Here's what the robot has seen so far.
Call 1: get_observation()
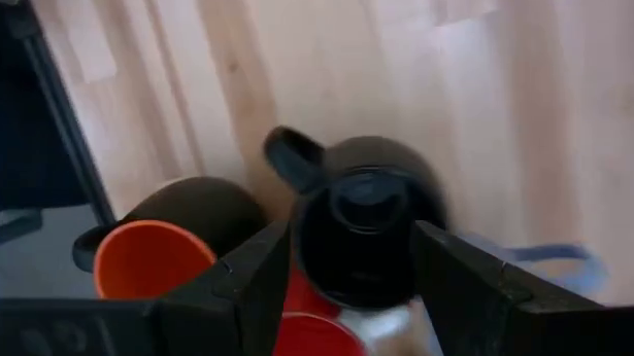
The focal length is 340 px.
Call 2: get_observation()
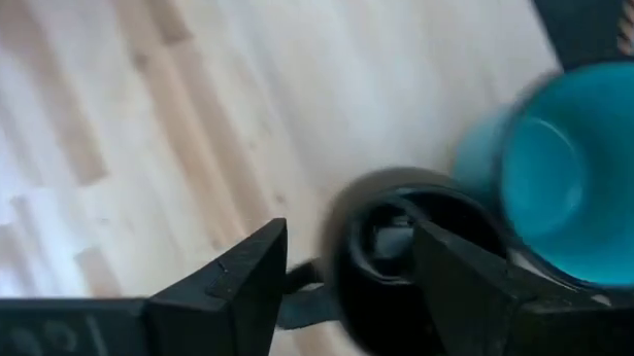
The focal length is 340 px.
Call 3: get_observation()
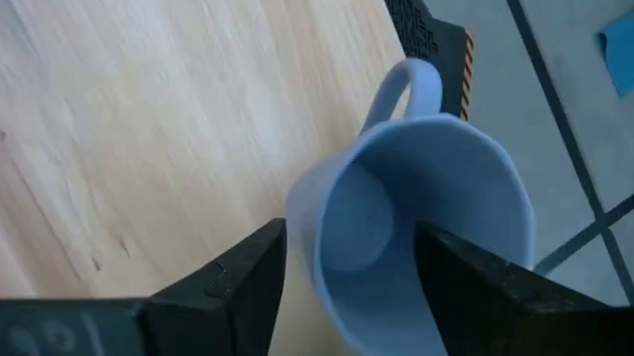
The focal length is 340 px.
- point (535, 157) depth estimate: 1316 mm
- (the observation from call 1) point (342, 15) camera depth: 256 mm
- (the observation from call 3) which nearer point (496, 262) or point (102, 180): point (496, 262)
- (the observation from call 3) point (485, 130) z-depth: 1255 mm
